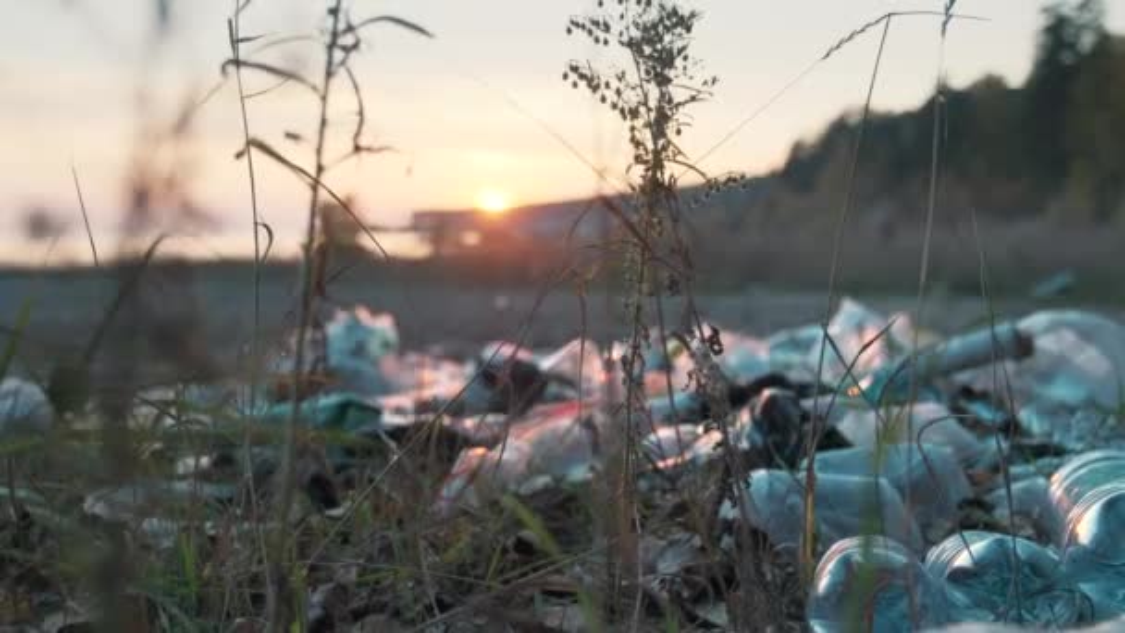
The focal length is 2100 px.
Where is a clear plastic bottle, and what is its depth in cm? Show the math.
Location: (831, 509)
Edge pixels: (726, 502), (913, 517)
Size in the image = sqrt((913 - 726)^2 + (517 - 502)^2) = 188 px
Real size ≈ 20.0 cm
Depth = focal length * real size / size in the image = 2100 * 20.0 / 188 = 223.4 cm
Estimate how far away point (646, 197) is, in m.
1.900
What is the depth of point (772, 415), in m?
2.781
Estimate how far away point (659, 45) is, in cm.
189.6
